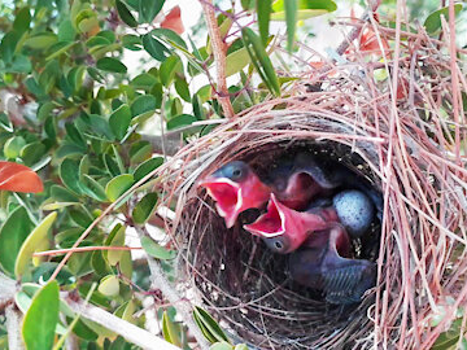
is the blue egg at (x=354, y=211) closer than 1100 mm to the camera Yes
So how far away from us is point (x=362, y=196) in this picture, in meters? 0.456 m
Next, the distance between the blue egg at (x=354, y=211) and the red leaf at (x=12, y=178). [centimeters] 16.1 cm
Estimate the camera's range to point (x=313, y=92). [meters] 0.409 m
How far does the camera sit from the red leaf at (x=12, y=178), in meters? 0.384 m
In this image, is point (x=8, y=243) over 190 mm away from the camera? Yes
